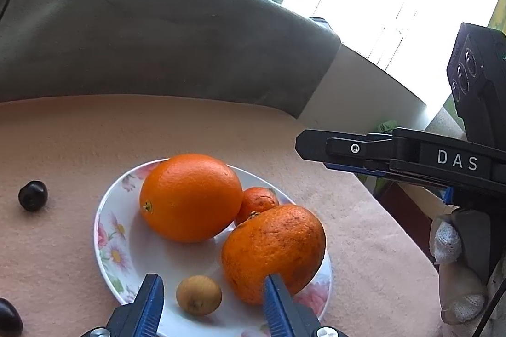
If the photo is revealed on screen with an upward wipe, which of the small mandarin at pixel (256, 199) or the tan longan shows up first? The tan longan
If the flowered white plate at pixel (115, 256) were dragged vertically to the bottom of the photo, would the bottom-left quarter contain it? Yes
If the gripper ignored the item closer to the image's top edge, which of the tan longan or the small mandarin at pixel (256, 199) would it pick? The tan longan
